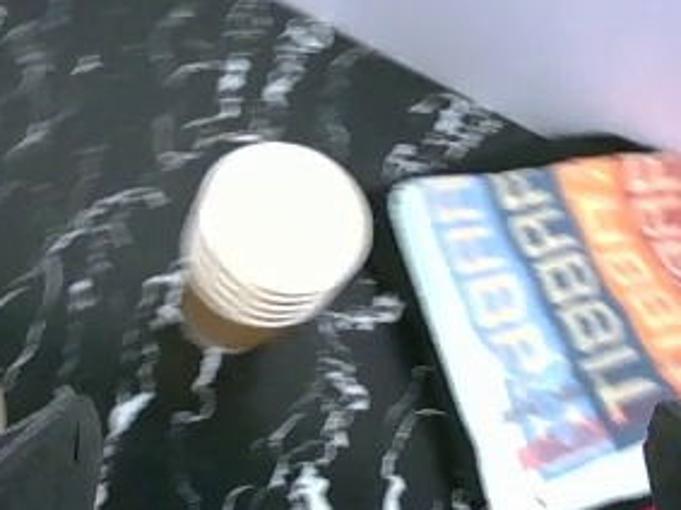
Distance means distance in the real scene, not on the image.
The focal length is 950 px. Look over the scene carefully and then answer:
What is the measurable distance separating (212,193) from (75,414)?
360 millimetres

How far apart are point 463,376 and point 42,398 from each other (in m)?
0.262

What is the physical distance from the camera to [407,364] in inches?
25.59

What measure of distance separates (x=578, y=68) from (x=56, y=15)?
1.240 feet

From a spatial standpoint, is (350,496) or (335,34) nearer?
(350,496)

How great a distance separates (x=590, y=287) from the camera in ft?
2.185

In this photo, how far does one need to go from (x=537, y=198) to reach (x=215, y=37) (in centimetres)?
26.7

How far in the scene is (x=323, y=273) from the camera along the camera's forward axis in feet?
1.629

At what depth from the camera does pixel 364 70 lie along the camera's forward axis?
0.743 metres

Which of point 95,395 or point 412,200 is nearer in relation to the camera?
point 95,395

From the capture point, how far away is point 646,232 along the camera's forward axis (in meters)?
0.723

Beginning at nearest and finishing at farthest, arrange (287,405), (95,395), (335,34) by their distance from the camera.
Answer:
(95,395), (287,405), (335,34)

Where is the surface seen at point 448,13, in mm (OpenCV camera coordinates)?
(80, -178, 701)

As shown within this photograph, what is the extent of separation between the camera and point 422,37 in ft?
2.389

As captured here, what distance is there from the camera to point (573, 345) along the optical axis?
2.086ft

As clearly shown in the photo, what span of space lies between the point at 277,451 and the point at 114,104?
0.262 metres

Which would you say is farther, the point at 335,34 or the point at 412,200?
the point at 335,34

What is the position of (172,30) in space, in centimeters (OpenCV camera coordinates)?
(-12.2, -16.3, 69.8)

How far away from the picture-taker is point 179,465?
1.873 feet

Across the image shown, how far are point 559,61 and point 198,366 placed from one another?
350 mm

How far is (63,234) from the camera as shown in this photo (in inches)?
23.91

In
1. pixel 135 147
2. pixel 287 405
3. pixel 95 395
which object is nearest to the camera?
pixel 95 395

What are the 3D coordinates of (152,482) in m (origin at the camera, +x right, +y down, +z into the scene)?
(-0.112, 0.136, 0.562)
